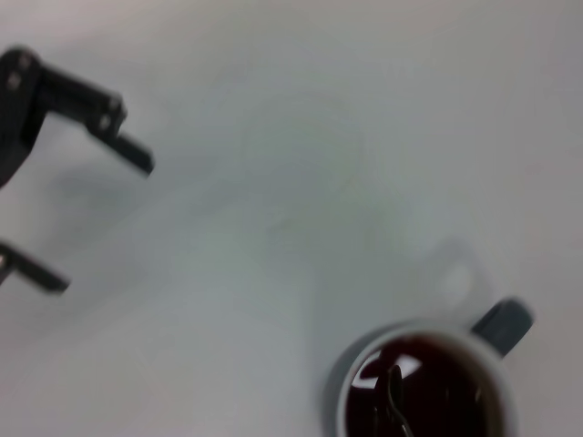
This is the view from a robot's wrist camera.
Depth to the spot at (306,98), please.
Answer:
38.3 cm
Depth to the spot at (168,246), please.
Answer:
35.6 cm
Depth to the spot at (542,281), please.
Answer:
33.7 cm
